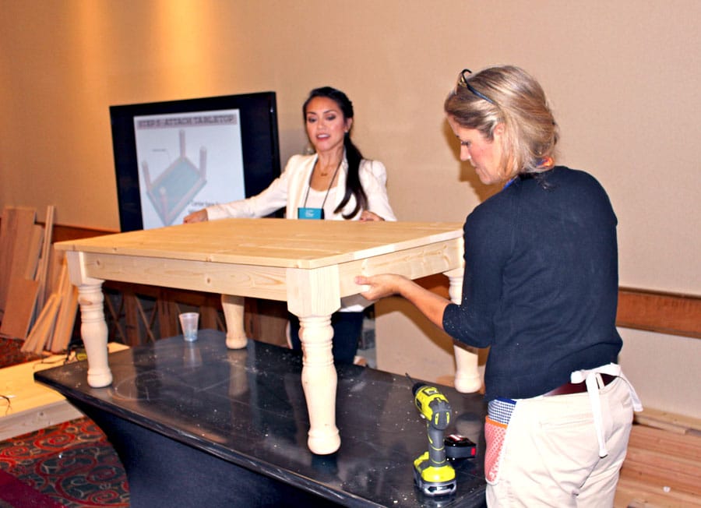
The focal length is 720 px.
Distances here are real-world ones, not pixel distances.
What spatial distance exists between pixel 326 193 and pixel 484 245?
5.45ft

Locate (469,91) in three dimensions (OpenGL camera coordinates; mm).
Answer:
(246, 336, -1481)

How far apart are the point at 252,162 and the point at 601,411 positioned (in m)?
2.86

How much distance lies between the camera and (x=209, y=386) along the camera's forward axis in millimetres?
2473

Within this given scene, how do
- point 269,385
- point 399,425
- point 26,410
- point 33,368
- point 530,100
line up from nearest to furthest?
point 530,100
point 399,425
point 269,385
point 26,410
point 33,368

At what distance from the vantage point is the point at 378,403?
2186 mm

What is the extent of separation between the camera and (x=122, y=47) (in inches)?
204

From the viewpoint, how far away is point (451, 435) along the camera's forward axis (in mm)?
1861

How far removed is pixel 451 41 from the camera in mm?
3260

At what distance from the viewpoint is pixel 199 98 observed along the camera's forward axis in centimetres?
434

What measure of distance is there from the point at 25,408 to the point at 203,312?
1731 millimetres

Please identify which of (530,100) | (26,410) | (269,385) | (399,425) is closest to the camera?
(530,100)

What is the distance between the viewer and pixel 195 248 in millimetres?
2039

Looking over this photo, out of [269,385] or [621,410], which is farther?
[269,385]

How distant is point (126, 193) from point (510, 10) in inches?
116

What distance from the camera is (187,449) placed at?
92.0 inches

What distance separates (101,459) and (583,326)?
300 cm

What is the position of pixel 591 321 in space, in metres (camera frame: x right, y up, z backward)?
(0.48, -0.14, -1.44)

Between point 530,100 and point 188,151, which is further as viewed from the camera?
point 188,151

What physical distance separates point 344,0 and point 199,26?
50.5 inches

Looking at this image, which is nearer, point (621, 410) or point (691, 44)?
point (621, 410)

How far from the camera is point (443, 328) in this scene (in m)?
1.58

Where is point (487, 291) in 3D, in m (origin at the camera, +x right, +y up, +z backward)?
(0.28, -0.08, -1.45)
